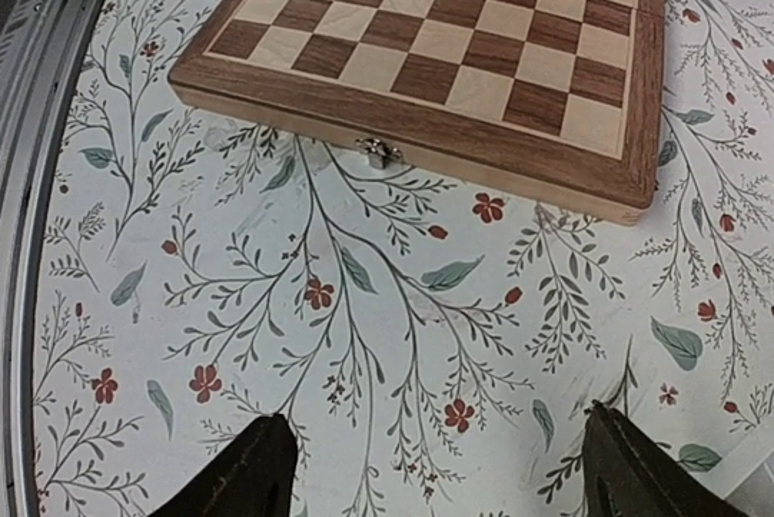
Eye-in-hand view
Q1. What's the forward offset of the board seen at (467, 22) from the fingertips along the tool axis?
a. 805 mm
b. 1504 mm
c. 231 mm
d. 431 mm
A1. c. 231 mm

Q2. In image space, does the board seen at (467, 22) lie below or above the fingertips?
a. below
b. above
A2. b. above

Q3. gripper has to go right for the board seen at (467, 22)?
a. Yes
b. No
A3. a. Yes

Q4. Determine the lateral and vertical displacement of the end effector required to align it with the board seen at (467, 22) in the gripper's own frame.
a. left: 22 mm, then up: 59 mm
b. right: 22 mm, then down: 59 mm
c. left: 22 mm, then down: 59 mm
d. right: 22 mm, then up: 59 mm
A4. d. right: 22 mm, then up: 59 mm

